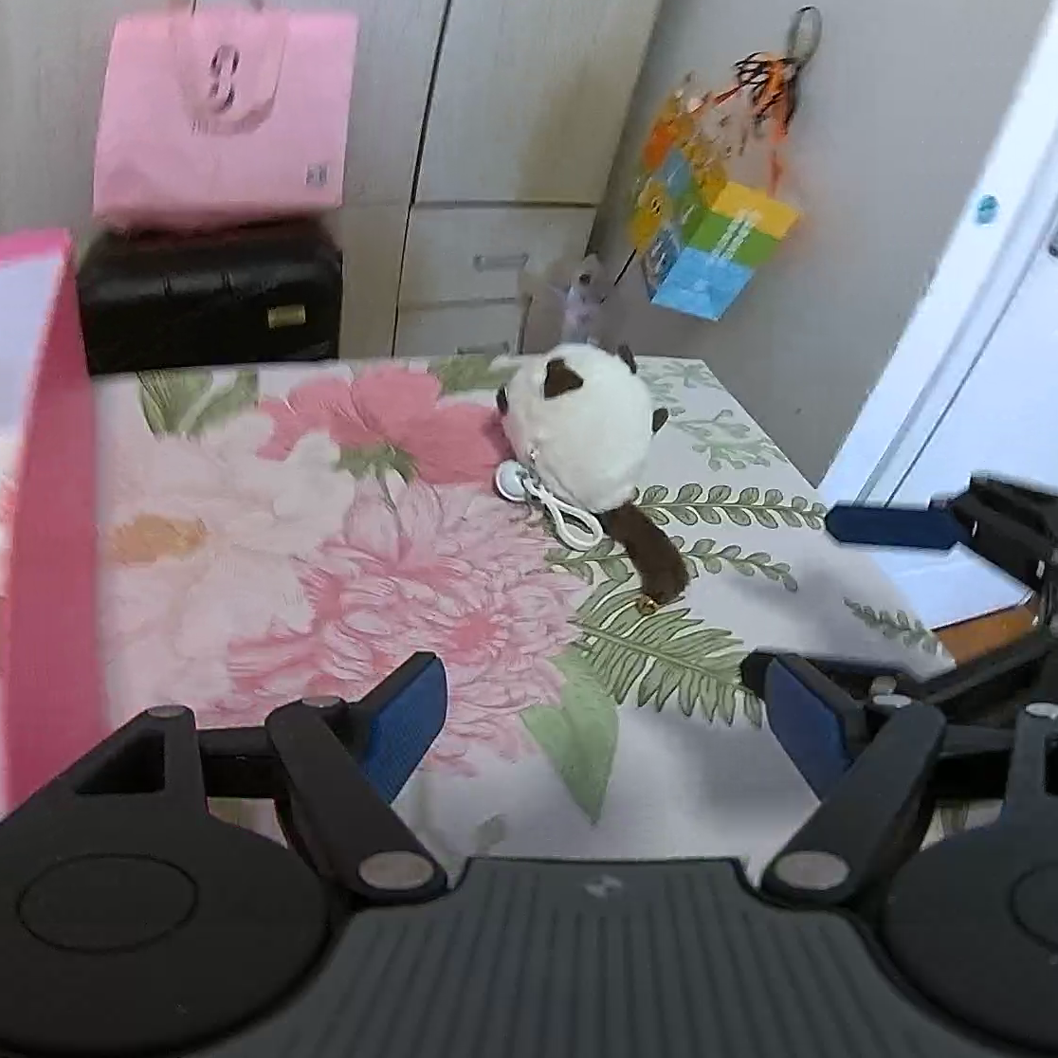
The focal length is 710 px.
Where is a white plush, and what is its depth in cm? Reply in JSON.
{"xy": [582, 439], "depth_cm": 33.8}
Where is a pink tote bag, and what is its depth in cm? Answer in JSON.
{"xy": [224, 110], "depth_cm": 64.4}
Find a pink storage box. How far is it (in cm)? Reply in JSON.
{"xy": [3, 341], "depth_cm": 25.1}
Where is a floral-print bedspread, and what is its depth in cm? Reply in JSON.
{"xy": [303, 529], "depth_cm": 30.8}
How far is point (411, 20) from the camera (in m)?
0.78
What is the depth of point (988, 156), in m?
0.56
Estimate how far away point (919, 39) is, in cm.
58.6
